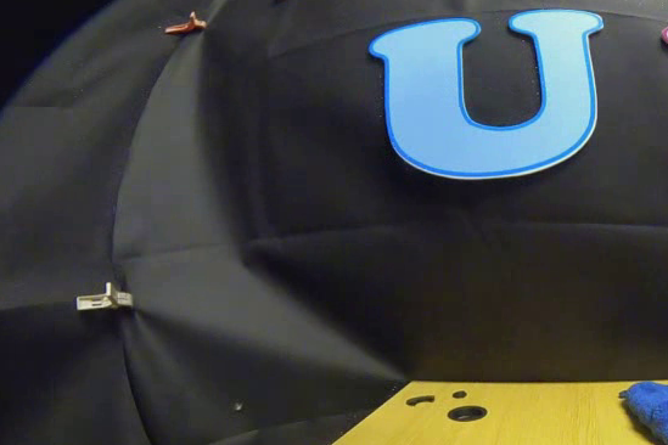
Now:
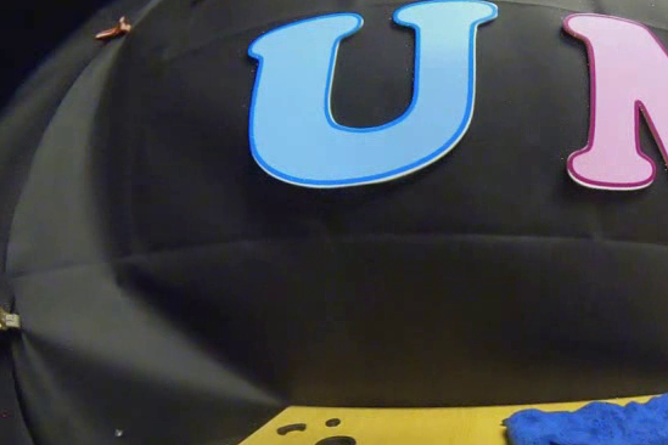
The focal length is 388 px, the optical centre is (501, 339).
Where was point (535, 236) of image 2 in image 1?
[656, 226]
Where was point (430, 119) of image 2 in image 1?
[559, 120]
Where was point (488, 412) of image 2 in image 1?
[606, 386]
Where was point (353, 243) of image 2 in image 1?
[492, 230]
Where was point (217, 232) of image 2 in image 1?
[353, 218]
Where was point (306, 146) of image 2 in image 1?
[446, 141]
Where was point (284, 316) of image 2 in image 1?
[420, 296]
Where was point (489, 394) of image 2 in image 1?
[607, 370]
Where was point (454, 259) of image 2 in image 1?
[584, 246]
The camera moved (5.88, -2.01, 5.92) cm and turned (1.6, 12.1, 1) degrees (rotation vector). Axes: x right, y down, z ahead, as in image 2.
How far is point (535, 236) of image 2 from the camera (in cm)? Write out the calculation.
In image 1: (656, 226)
Lens distortion: too large to triangulate
Depth by eye ≈ 45.7 cm
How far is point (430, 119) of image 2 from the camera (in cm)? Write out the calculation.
In image 1: (559, 120)
Lens distortion: too large to triangulate
Depth by eye ≈ 38.1 cm
